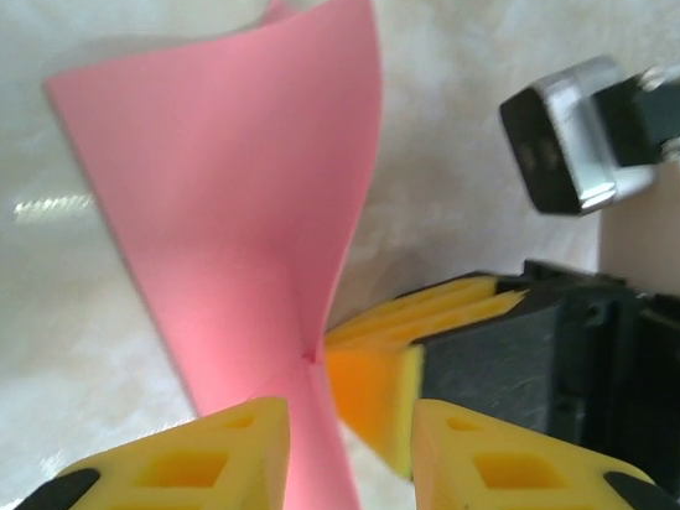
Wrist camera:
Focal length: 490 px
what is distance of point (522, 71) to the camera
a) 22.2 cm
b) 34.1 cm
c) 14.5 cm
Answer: a
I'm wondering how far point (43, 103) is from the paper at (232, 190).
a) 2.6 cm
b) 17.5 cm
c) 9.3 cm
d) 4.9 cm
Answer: d
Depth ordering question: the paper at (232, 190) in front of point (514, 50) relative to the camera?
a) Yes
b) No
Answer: a
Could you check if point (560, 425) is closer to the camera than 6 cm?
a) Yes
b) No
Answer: b
